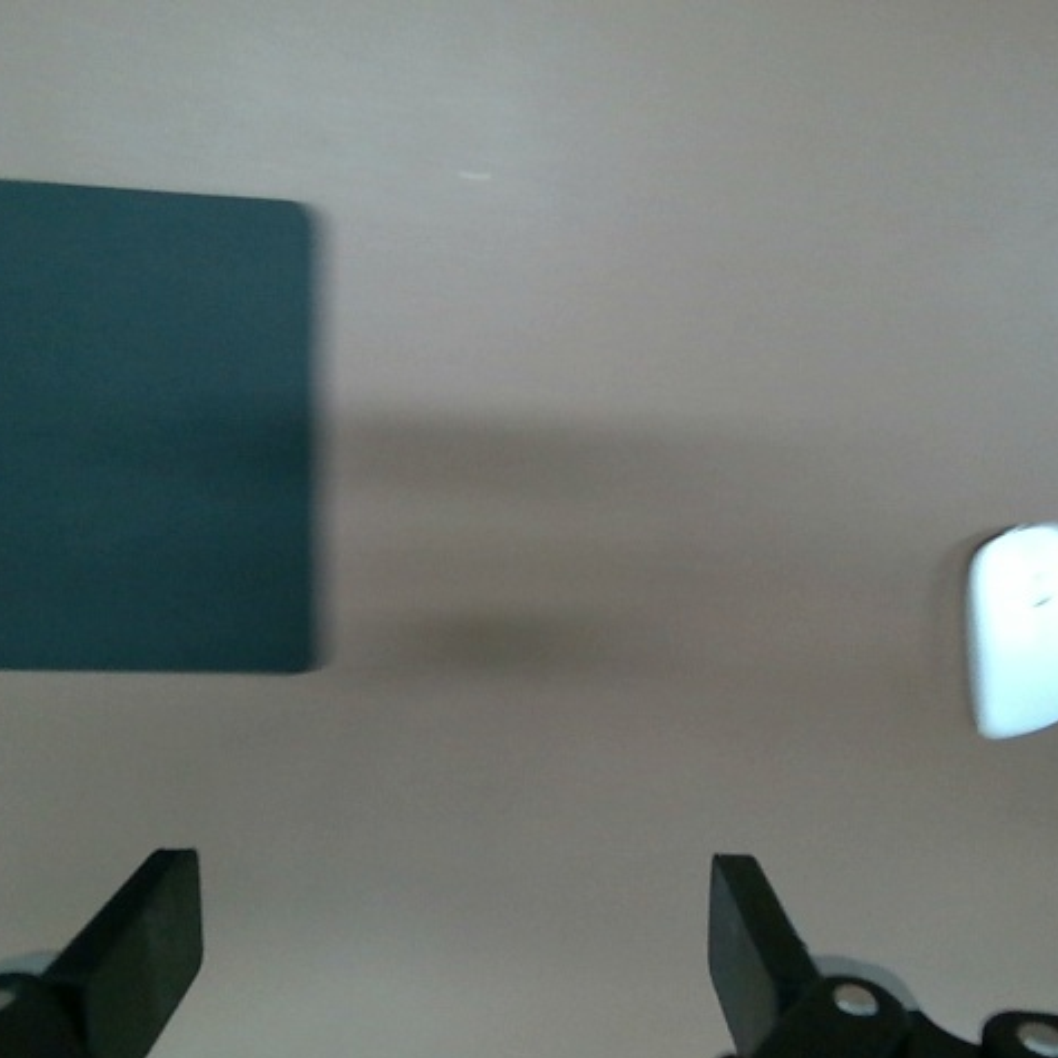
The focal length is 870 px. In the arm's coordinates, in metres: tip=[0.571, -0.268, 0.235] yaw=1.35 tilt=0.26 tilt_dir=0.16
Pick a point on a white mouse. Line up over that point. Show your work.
White mouse: at (1032, 601)
Where the gripper would land: (434, 512)
Offset right in the image: about 0.289 m
Offset up in the image: about -0.054 m
Image right, in the arm's axes = (cos(yaw), sin(yaw)) = (cos(1.35), sin(1.35)) = (0.219, 0.976)
Image up, in the arm's axes = (-sin(yaw), cos(yaw)) = (-0.976, 0.219)
Move = offset right * image right + offset up * image up = 0.289 * (0.219, 0.976) + (-0.054) * (-0.976, 0.219) = (0.116, 0.270) m
Target = tip + move = (0.571, -0.268) + (0.116, 0.270) = (0.687, 0.002) m
Distance to move = sqrt(0.116^2 + 0.270^2) = 0.294 m
Lined up before the move (within 0.02 m)? 0.294 >= 0.02, so no
